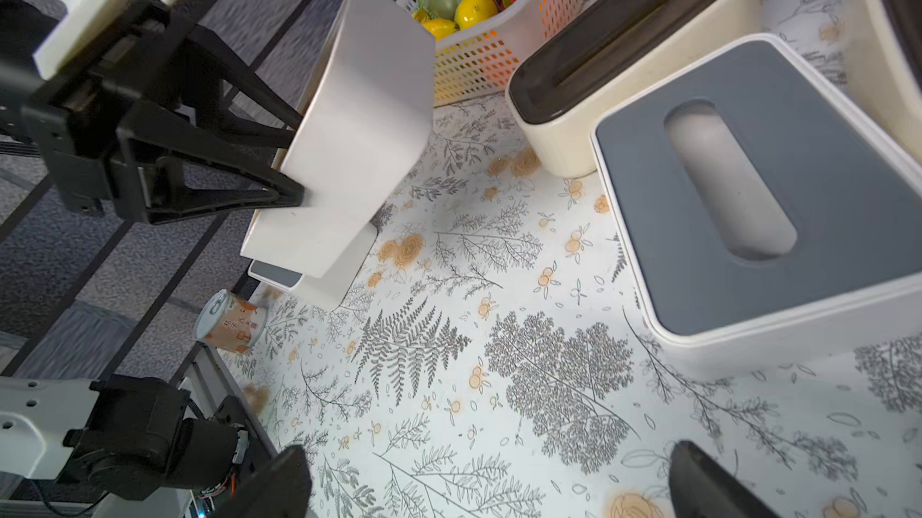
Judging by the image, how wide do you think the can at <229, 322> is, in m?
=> 0.092 metres
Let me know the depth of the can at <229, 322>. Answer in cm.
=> 52.3 centimetres
